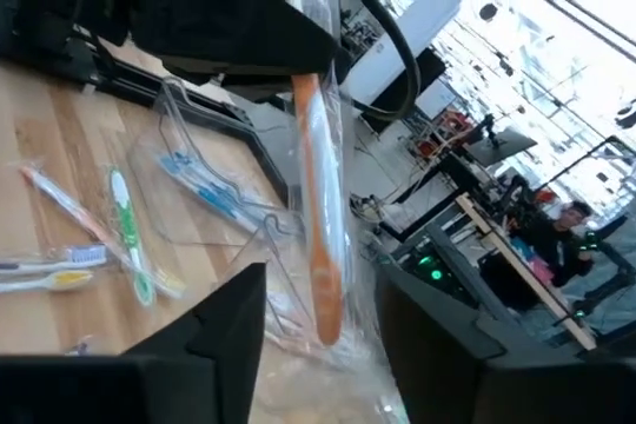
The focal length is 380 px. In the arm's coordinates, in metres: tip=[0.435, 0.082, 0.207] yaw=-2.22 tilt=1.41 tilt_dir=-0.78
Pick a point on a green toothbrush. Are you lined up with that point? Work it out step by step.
Green toothbrush: pixel (121, 196)
Where the gripper would land if it went straight down: below the picture
Offset right in the picture ≈ -0.064 m
Offset up in the picture ≈ 0.258 m
Picture right, in the arm's axes = (cos(yaw), sin(yaw)) = (cos(-2.22), sin(-2.22)) = (-0.605, -0.797)
Picture up, in the arm's axes = (-sin(yaw), cos(yaw)) = (0.797, -0.605)
Move = offset right × picture right + offset up × picture up = -0.064 × (-0.605, -0.797) + 0.258 × (0.797, -0.605) = (0.244, -0.105) m
Goal = tip + move = (0.435, 0.082) + (0.244, -0.105) = (0.679, -0.023) m
Distance to move = √(0.244² + (-0.105)²) = 0.266 m
Lined up (within 0.02 m)? 0.266 ≥ 0.02, so no
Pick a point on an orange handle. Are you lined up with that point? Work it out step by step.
Orange handle: pixel (325, 270)
Where the gripper would land if it went straight down: below the picture
Offset right in the picture ≈ 0.010 m
Offset up in the picture ≈ 0.019 m
Picture right, in the arm's axes = (cos(yaw), sin(yaw)) = (cos(-2.22), sin(-2.22)) = (-0.605, -0.797)
Picture up, in the arm's axes = (-sin(yaw), cos(yaw)) = (0.797, -0.605)
Move = offset right × picture right + offset up × picture up = 0.010 × (-0.605, -0.797) + 0.019 × (0.797, -0.605) = (0.009, -0.019) m
Goal = tip + move = (0.435, 0.082) + (0.009, -0.019) = (0.444, 0.063) m
Distance to move = √(0.009² + (-0.019)²) = 0.021 m
Lined up (within 0.02 m)? 0.021 ≥ 0.02, so no
